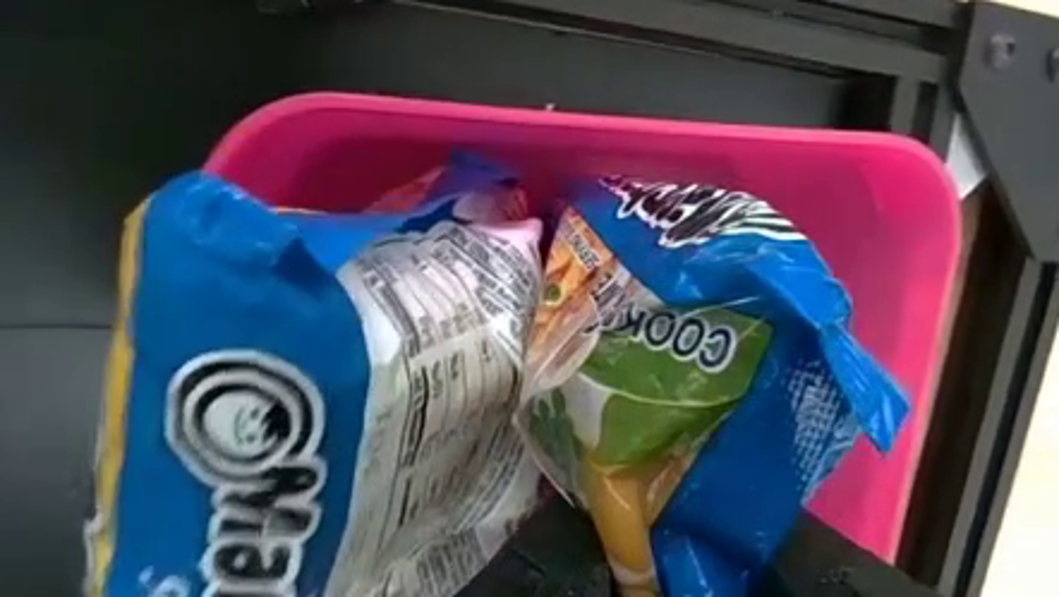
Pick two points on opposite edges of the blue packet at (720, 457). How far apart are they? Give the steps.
Physical size ≈ 3.2 cm
Edges: (590, 512), (895, 384)
Size in pixels = √((895 - 590)² + (512 - 384)²) = 331 px
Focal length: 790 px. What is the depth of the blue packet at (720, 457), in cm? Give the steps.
Depth = focal length × physical size / size in pixels = 790 × 3.2 / 331 = 7.6 cm
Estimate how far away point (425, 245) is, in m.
0.106
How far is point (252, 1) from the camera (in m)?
0.163
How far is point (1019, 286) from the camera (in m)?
0.221
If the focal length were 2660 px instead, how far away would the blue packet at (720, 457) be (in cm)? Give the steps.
Depth = focal length × physical size / size in pixels = 2660 × 3.2 / 331 = 25.7 cm
